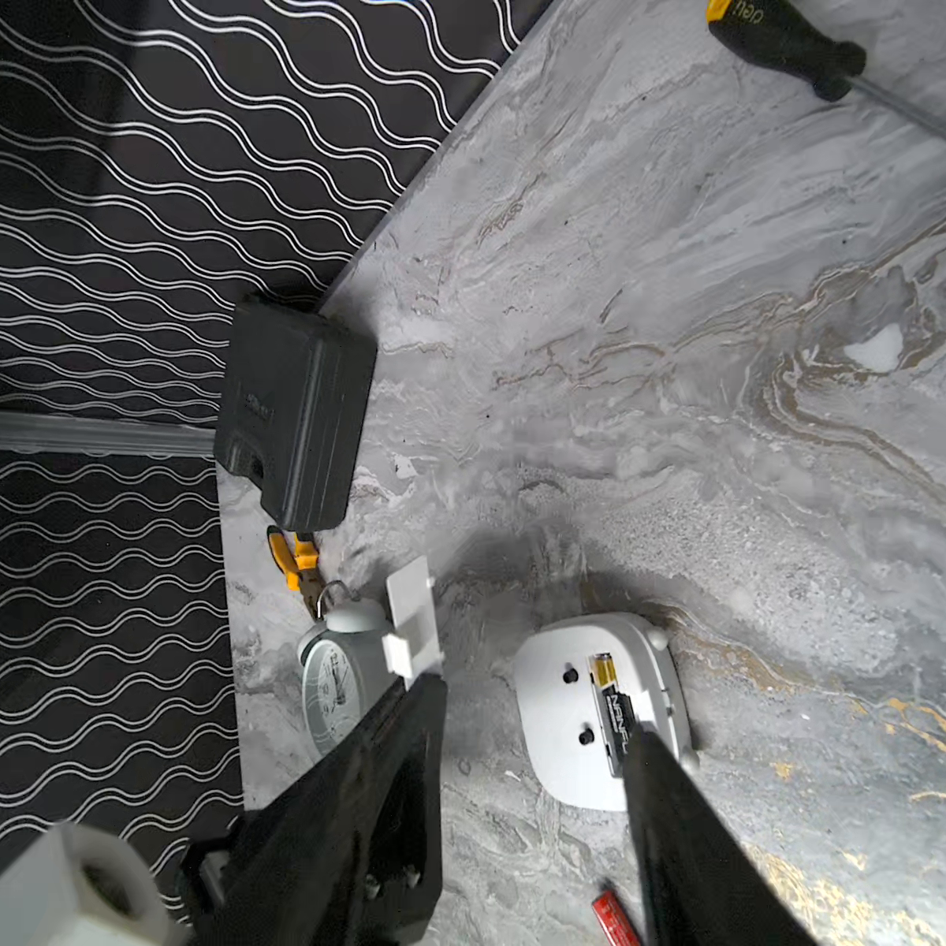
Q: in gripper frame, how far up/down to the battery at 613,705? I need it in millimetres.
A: down 143 mm
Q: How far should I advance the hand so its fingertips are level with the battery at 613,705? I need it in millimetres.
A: 134 mm
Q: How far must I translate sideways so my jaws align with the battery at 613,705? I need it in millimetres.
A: right 56 mm
